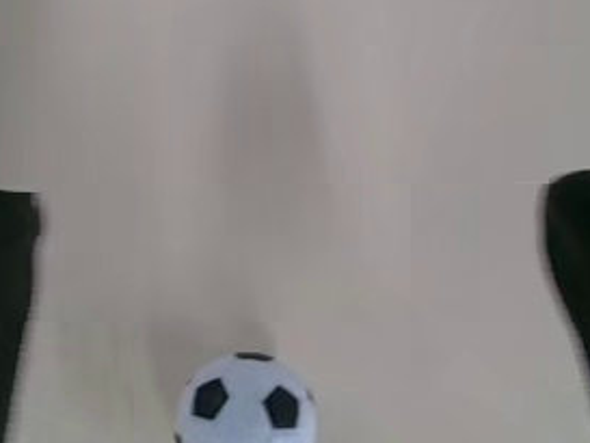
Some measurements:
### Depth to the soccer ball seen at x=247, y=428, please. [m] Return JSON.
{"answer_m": 0.140}

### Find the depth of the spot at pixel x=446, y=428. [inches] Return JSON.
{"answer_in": 6.4}

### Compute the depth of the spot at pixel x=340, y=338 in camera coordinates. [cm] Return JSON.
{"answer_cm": 16.8}

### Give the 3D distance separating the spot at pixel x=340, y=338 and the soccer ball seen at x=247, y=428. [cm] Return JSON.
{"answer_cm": 3.5}

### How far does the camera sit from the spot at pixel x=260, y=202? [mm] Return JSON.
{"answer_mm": 176}

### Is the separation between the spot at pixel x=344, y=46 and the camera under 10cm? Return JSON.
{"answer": false}

